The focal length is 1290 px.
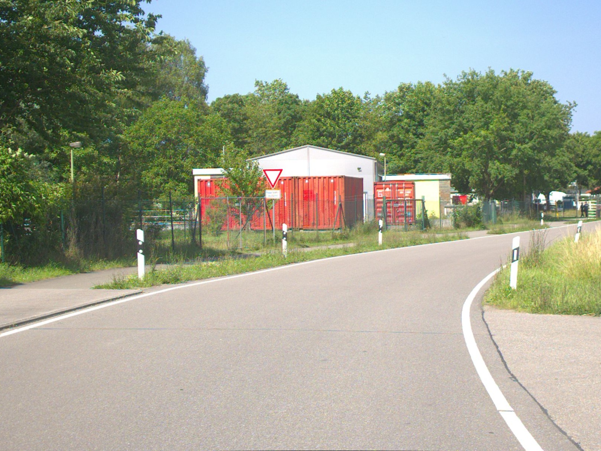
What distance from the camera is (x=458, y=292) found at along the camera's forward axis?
80.2 feet

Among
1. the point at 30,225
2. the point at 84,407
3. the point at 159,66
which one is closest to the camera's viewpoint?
the point at 84,407

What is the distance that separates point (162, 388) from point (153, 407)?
1141 millimetres

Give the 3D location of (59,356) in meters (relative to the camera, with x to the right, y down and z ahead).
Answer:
(-2.42, 1.30, 12.97)

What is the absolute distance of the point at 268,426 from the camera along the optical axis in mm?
8979

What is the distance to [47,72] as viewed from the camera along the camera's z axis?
31217 mm

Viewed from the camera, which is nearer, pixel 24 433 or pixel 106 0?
pixel 24 433

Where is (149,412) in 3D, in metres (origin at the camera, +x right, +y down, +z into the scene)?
(-1.11, 1.36, 9.48)

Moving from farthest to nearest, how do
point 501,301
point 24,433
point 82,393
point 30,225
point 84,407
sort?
point 30,225 → point 501,301 → point 82,393 → point 84,407 → point 24,433

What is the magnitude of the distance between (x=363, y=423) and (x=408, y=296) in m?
13.7

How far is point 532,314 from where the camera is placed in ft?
65.8

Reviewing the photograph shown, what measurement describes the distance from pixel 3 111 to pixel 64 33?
2.96 metres

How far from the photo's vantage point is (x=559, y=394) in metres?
10.9

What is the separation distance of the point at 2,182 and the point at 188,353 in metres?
15.2

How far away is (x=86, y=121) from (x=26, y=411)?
24281mm

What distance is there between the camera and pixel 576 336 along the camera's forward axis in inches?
624

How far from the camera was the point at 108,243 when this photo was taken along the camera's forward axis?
33289 millimetres

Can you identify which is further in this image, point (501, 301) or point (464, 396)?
point (501, 301)

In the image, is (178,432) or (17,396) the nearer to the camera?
(178,432)

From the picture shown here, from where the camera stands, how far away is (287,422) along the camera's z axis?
30.3 feet

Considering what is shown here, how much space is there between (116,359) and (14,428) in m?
3.98

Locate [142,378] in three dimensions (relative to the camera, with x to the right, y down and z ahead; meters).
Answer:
(-1.38, 1.33, 11.27)

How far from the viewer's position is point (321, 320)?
17450 mm
